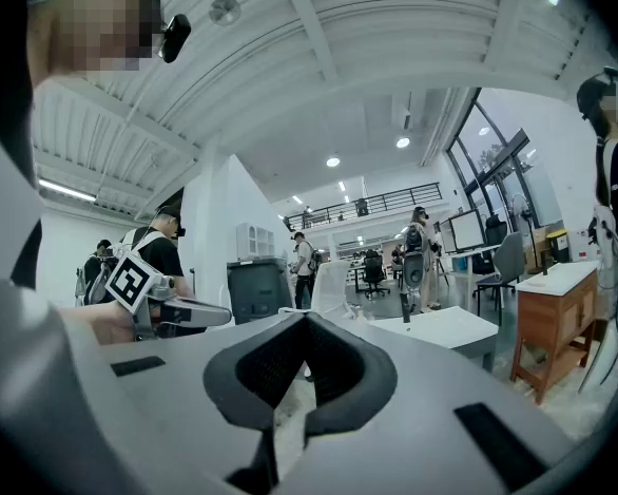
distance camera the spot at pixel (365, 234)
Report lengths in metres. 6.519 m.
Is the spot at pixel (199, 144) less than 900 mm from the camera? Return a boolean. False
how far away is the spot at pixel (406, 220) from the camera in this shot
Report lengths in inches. 233.4 in.
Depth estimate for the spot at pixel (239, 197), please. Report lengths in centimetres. 320.9 cm.
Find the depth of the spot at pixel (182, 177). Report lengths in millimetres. 1935 mm.
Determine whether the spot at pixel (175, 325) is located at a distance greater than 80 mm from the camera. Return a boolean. True
